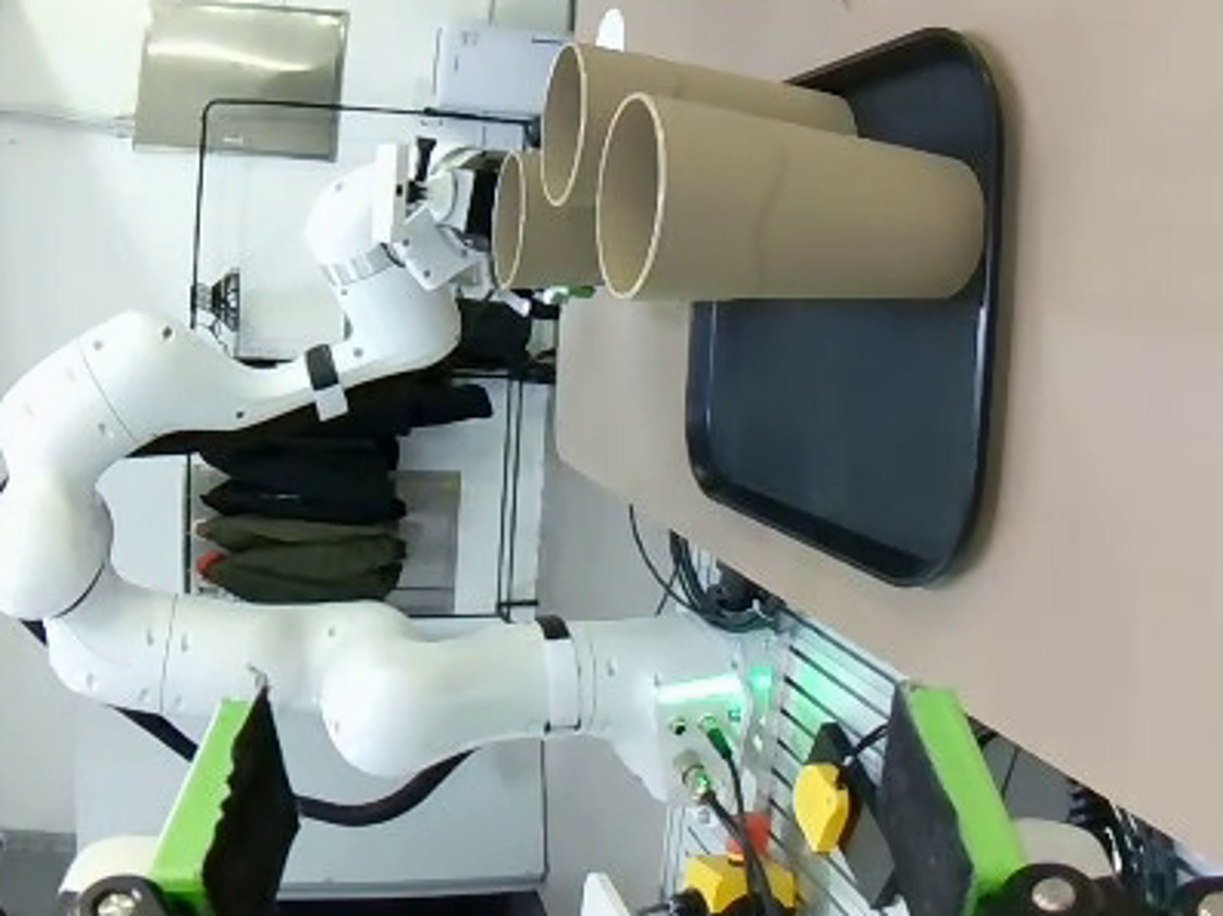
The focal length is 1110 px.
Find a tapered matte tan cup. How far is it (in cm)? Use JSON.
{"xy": [723, 204], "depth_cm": 42.0}
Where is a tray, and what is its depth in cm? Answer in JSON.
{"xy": [834, 410], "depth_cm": 60.3}
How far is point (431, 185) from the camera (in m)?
0.83
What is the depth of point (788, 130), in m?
0.44
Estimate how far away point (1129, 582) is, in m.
0.37
